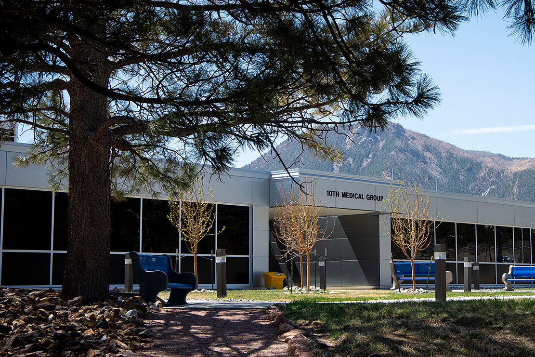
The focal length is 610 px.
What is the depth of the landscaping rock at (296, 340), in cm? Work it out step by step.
Opposite edges: (286, 340), (308, 341)
Actual size ≈ 23.6 cm
Apparent size = √((308 - 286)² + (341 - 340)²) = 22 px
Depth = focal length × actual size / apparent size = 610 × 23.6 / 22 = 654.4 cm
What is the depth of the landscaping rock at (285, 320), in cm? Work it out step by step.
Opposite edges: (274, 325), (294, 324)
Actual size ≈ 25.4 cm
Apparent size = √((294 - 274)² + (325 - 324)²) = 20 px
Depth = focal length × actual size / apparent size = 610 × 25.4 / 20 = 774.7 cm
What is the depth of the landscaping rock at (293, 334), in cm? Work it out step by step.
Opposite edges: (284, 337), (305, 331)
Actual size ≈ 25.7 cm
Apparent size = √((305 - 284)² + (337 - 331)²) = 22 px
Depth = focal length × actual size / apparent size = 610 × 25.7 / 22 = 712.6 cm
